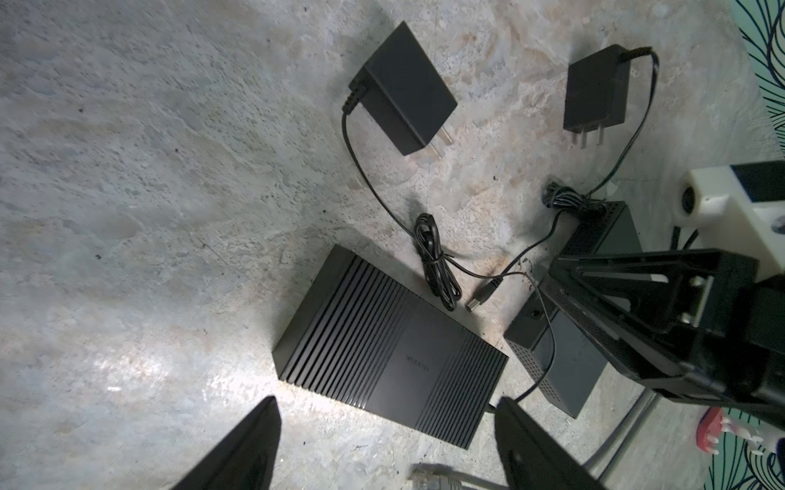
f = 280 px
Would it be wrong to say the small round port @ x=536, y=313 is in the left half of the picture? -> yes
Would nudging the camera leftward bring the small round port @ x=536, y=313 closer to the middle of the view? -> no
